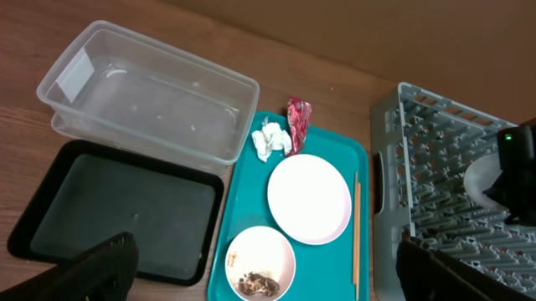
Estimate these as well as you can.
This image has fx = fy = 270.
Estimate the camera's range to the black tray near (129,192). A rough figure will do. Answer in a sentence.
I'd estimate 47 cm.
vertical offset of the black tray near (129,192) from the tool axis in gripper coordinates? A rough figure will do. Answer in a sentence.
Shift 20 cm down.
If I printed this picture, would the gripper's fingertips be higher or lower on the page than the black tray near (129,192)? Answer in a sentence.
In the picture, the gripper's fingertips appear lower than the black tray near (129,192).
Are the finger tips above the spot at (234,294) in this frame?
Yes.
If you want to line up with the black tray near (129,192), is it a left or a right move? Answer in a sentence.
Pretty sure it's left.
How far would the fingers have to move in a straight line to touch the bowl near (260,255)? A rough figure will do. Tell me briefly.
42 cm away.
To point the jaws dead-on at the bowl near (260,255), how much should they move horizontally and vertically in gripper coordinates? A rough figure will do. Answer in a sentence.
Shift 2 cm left and 31 cm down.
